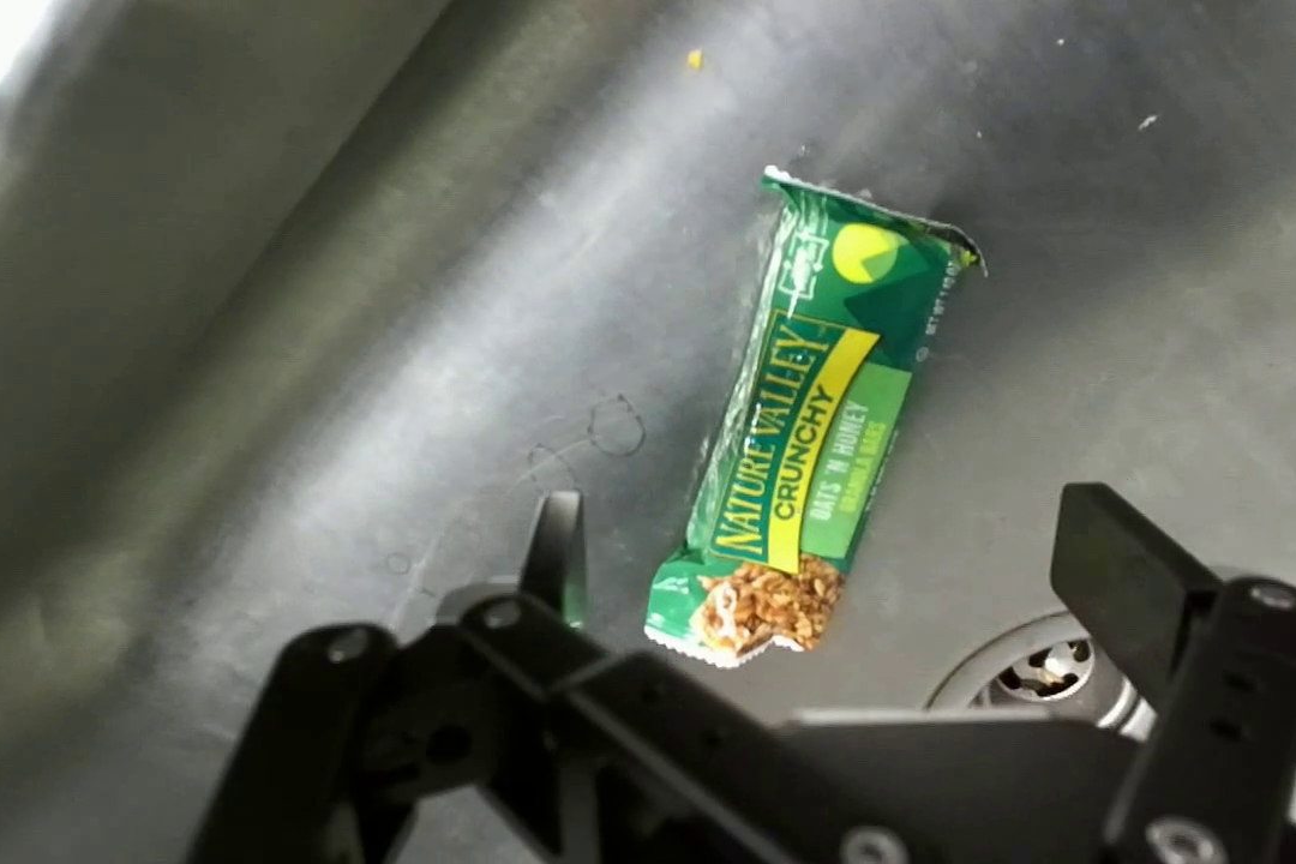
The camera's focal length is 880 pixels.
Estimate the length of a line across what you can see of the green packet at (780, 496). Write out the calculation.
Real size ≈ 12.5 cm
Endpoints: (725, 665), (876, 205)
Apparent size = √((876 - 725)² + (665 - 205)²) = 484 px
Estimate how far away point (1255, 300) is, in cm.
21.3
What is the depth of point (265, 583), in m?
0.254
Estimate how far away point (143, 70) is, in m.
0.124
